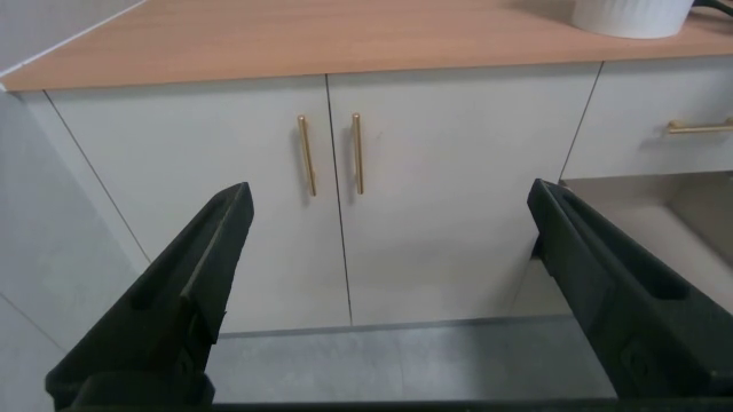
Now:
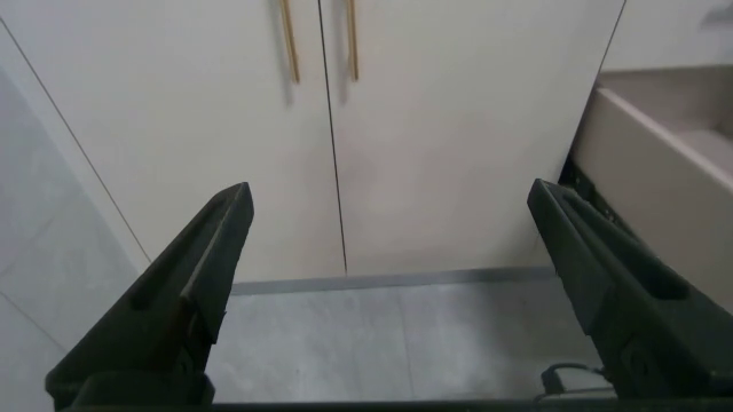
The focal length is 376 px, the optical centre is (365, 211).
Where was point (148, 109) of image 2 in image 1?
[191, 212]
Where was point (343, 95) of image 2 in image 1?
[350, 198]
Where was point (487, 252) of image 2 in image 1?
[473, 305]
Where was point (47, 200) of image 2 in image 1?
[109, 285]
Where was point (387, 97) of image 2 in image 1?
[387, 200]
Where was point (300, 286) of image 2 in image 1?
[311, 330]
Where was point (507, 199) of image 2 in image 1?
[489, 267]
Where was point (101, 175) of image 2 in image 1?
[149, 257]
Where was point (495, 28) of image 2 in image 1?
[473, 153]
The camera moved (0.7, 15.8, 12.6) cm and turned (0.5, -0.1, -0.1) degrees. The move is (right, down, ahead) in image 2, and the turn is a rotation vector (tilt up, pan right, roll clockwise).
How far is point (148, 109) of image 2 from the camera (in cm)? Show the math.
Same point in image 1: (191, 212)
Lens distortion: small
With the camera's turn undone = (191, 212) rotated by (-0.5, 0.1, 0.1) degrees = (192, 215)
Disparity in y = 215 - 109 = 106 px
Pixels from centre = 215 - 211 = 4 px
Depth = (focal length × move down - pixels from centre × move ahead) / disparity = (376 × 15.8 - 4 × 12.6) / 106 = (5940.8 - 50.4) / 106 = 5890.4 / 106 = 55.6 cm
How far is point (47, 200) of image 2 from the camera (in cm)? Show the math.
Same point in image 1: (109, 285)
Lens distortion: small
With the camera's turn undone = (109, 285) rotated by (-0.5, 0.1, 0.1) degrees = (109, 288)
Disparity in y = 288 - 200 = 88 px
Pixels from centre = 288 - 211 = 77 px
Depth = (focal length × move down - pixels from centre × move ahead) / disparity = (376 × 15.8 - 77 × 12.6) / 88 = (5940.8 - 970.2) / 88 = 4970.6 / 88 = 56.5 cm
